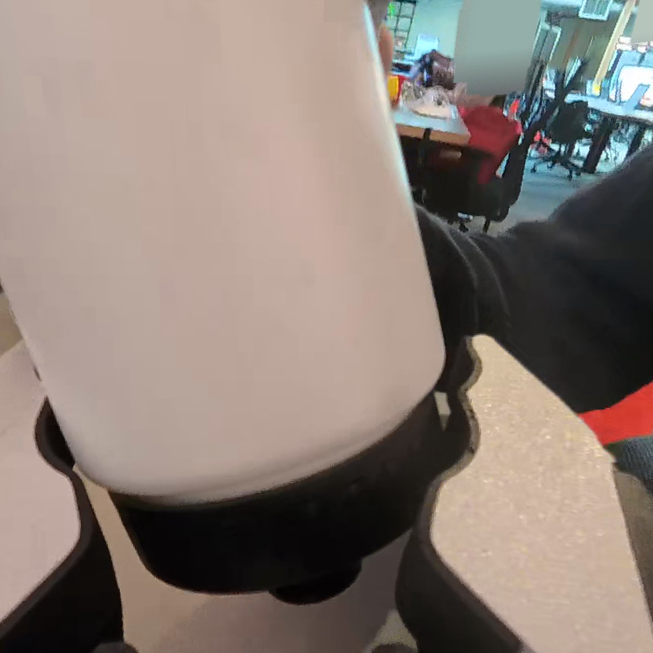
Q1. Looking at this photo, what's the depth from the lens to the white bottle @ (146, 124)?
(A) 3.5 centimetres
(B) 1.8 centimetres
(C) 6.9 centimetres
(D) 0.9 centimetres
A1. C

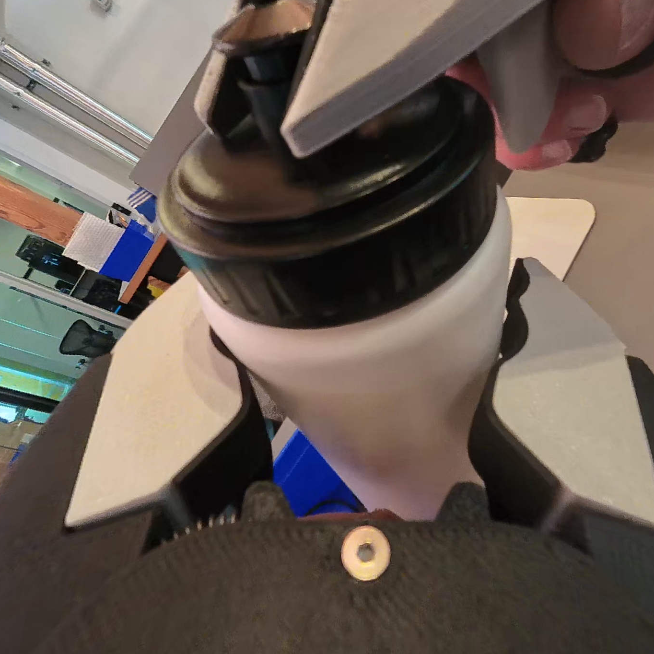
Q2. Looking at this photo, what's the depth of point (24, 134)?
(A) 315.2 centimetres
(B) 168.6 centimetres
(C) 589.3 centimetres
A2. A

